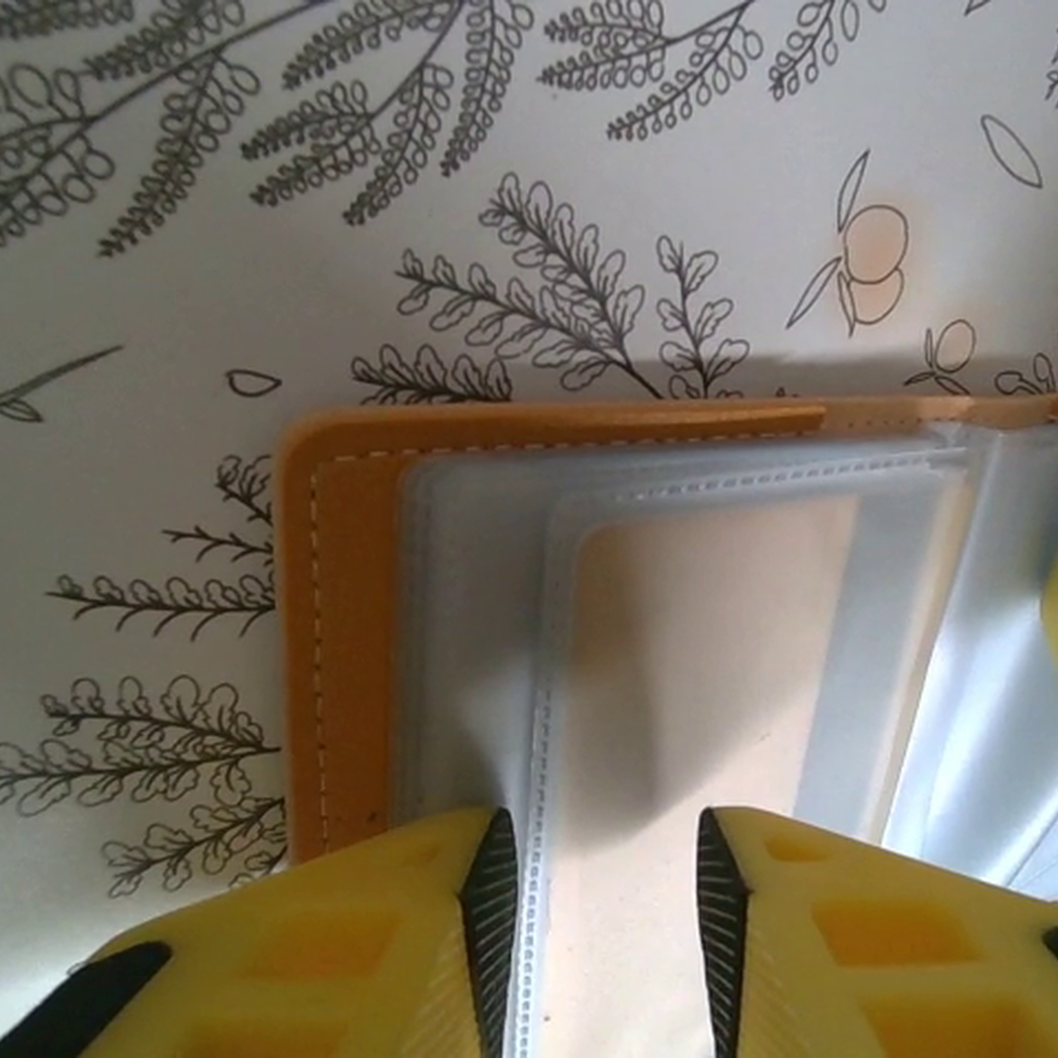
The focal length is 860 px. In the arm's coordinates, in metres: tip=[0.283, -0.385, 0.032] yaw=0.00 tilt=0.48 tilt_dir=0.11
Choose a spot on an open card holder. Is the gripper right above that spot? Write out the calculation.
Open card holder: at (342, 640)
Where the gripper would land: (574, 802)
Error right in the picture ≈ -0.022 m
Error up in the picture ≈ 0.026 m
Picture right, in the arm's axes = (cos(yaw), sin(yaw)) = (cos(0.00), sin(0.00)) = (1.000, 0.000)
Picture up, in the arm's axes = (-sin(yaw), cos(yaw)) = (0.000, 1.000)
Move = error right × picture right + error up × picture up = -0.022 × (1.000, 0.000) + 0.026 × (0.000, 1.000) = (-0.022, 0.026) m
New position = tip + move = (0.283, -0.385) + (-0.022, 0.026) = (0.261, -0.359) m
Distance to move = √((-0.022)² + 0.026²) = 0.034 m
Lined up (within 0.02 m)? 0.034 ≥ 0.02, so no
